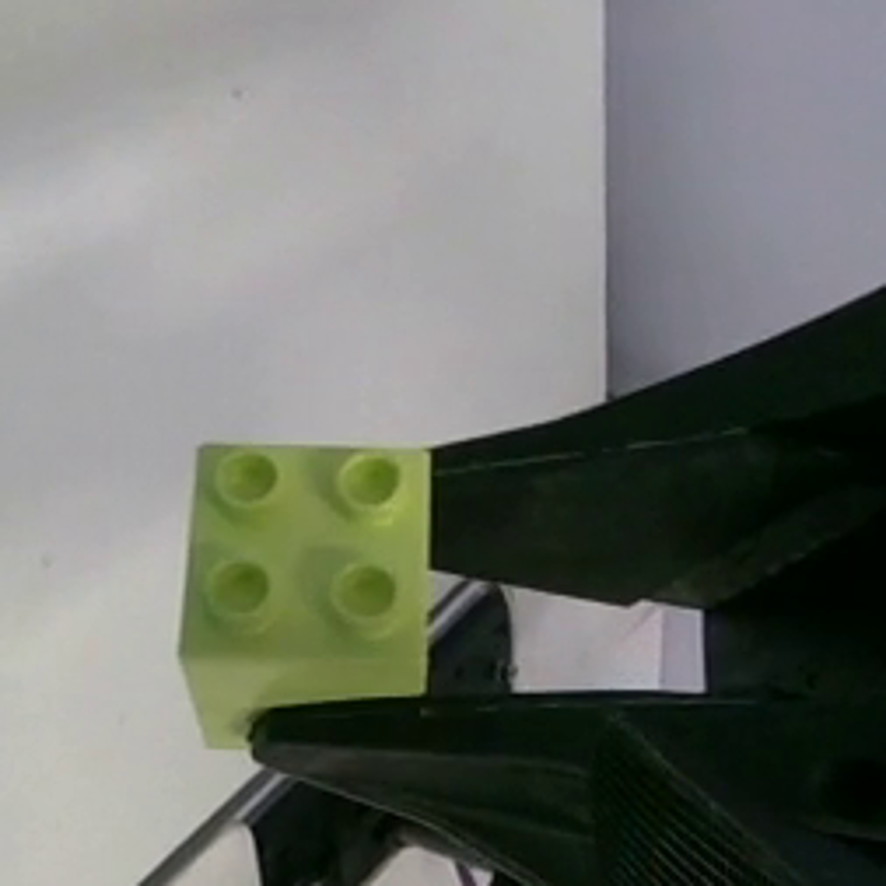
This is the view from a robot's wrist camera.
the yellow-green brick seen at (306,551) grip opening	0.031 meters
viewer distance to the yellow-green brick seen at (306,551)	0.179 meters
